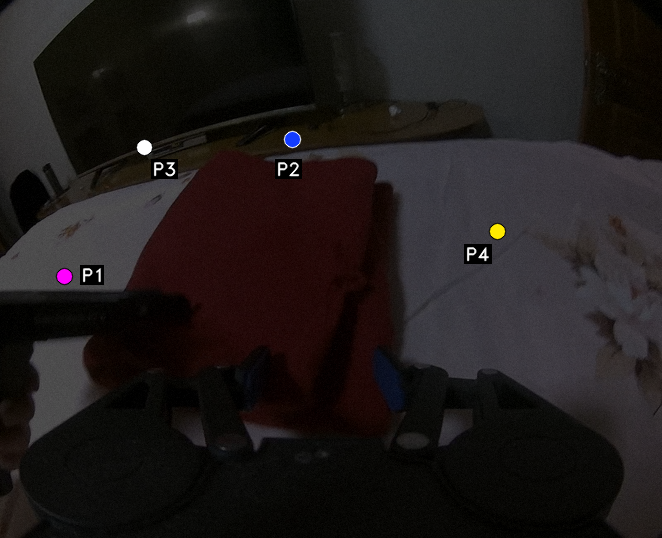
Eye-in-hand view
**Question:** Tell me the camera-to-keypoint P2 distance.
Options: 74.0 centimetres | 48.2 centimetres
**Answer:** 74.0 centimetres

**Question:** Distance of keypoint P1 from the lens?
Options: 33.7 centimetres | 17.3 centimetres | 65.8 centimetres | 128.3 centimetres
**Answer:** 33.7 centimetres

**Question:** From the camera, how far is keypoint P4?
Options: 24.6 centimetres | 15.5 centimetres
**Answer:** 24.6 centimetres

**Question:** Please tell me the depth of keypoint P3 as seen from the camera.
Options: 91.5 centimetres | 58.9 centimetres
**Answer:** 91.5 centimetres

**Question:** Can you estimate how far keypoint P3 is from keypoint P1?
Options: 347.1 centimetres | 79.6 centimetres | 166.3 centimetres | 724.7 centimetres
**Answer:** 79.6 centimetres

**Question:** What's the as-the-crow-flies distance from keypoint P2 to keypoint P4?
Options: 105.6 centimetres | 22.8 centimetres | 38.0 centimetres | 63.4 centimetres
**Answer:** 63.4 centimetres

